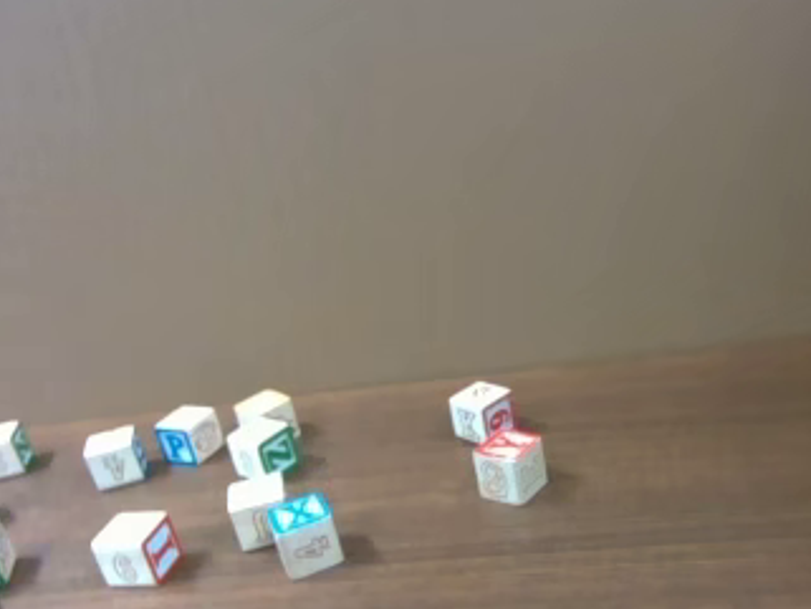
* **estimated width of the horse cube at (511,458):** 4 cm
